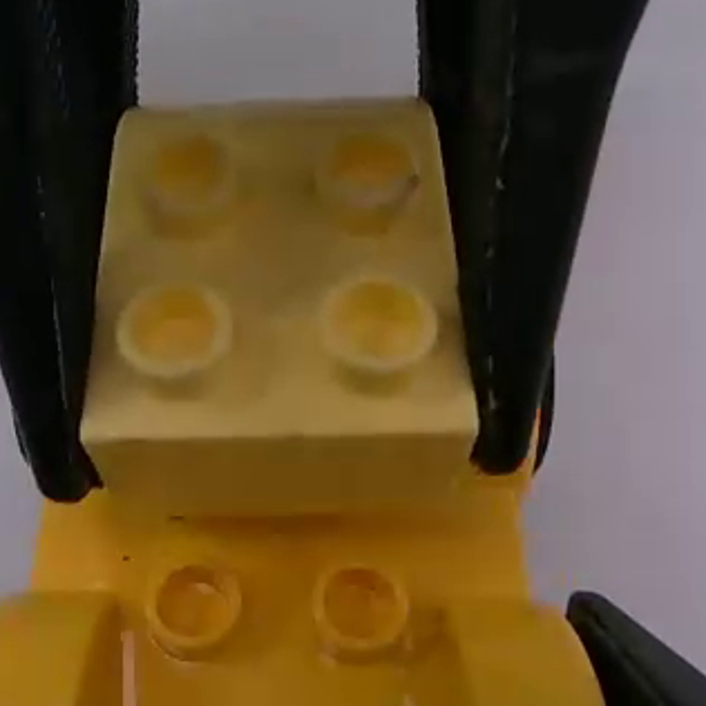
Operator: To pick up the yellow block at column 280, row 363, how wide is it across?
Robot: 3.3 cm.
Operator: i need the depth for the yellow block at column 280, row 363
Robot: 7.9 cm.
